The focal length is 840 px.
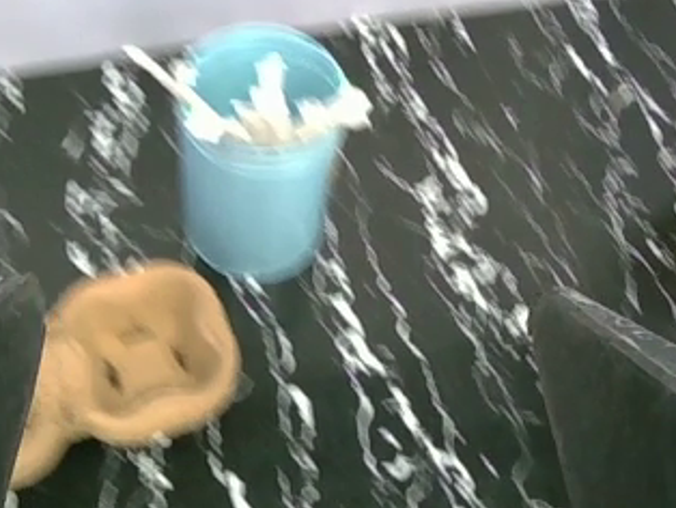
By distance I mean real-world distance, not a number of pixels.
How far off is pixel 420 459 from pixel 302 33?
396 mm

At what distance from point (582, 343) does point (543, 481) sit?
486mm

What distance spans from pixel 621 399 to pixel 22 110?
2.139ft

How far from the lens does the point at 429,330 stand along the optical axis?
0.628 meters

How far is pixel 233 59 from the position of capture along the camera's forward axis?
55.7 centimetres

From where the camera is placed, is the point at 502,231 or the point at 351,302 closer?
the point at 351,302

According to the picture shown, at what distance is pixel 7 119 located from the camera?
0.672 metres

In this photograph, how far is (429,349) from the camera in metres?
0.620

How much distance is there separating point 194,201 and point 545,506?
31.3 centimetres

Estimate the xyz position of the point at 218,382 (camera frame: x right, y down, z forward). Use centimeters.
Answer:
(-7.3, 7.8, 51.8)

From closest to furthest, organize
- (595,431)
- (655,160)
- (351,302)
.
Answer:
(595,431) < (351,302) < (655,160)

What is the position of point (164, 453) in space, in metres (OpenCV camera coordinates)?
(-0.115, 0.131, 0.558)

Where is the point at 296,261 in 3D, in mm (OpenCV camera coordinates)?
(-32, 5, 633)

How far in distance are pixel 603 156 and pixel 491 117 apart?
3.99 inches

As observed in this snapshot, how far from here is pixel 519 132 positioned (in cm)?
73.3

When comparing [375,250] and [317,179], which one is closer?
[317,179]

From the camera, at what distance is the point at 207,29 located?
2.364 ft

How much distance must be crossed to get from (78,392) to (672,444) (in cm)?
45.0

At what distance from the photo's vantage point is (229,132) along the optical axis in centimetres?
45.5

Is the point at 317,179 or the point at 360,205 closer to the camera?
the point at 317,179

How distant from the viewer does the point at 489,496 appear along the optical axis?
573mm

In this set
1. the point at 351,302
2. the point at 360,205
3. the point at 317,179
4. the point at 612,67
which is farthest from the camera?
the point at 612,67

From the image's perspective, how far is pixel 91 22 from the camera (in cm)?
67.2
